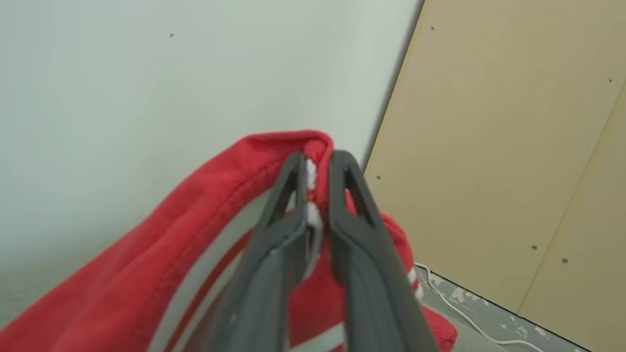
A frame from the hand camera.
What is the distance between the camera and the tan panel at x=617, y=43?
0.747 m.
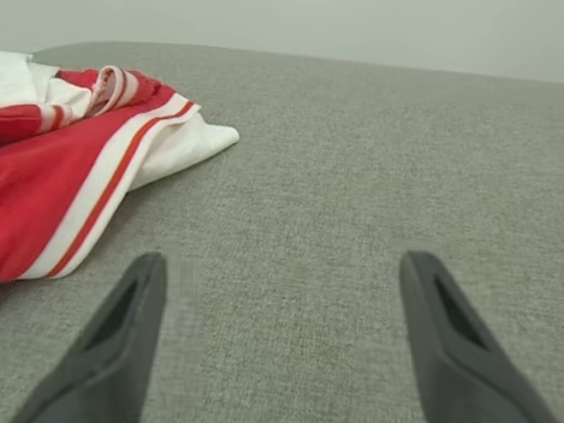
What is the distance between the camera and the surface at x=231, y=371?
0.204 m.
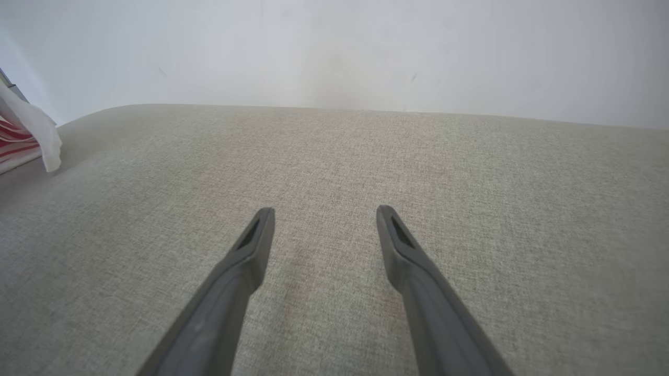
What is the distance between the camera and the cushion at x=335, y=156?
0.199 m.
